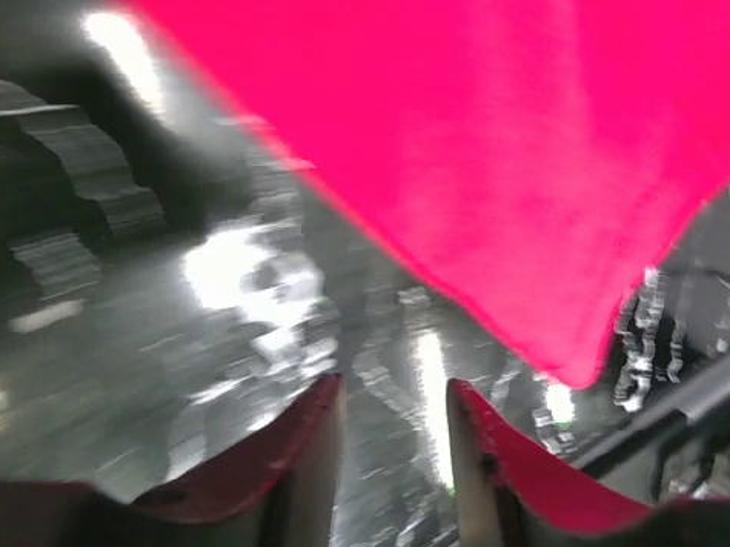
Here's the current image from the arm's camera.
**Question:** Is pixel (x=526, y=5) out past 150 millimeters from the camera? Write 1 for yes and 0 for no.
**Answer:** 1

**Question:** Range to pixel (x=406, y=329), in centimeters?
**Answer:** Close to 23.5 centimeters.

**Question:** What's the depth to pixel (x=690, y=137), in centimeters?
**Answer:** Approximately 26.2 centimeters.

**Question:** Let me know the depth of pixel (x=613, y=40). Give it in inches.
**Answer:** Depth: 8.8 inches.

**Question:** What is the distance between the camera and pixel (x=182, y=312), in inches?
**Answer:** Pixel (x=182, y=312) sits about 7.4 inches away.

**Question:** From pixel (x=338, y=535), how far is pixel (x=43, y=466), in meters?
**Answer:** The distance is about 0.131 meters.

